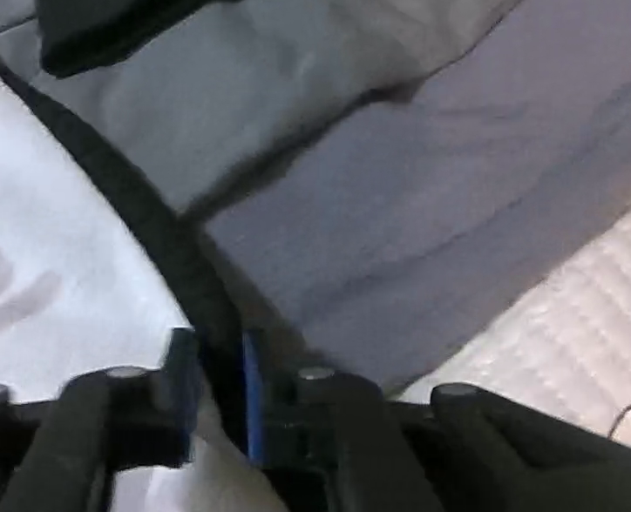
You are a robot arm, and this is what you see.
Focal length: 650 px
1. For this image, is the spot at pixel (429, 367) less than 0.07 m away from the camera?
no
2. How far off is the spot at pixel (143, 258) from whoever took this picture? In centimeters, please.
15.2 cm
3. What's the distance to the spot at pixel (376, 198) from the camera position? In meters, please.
0.185 m
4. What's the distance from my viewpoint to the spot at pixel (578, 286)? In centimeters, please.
16.5 cm
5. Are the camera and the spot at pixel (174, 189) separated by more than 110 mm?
yes
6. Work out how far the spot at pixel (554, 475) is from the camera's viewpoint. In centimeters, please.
6.9 cm
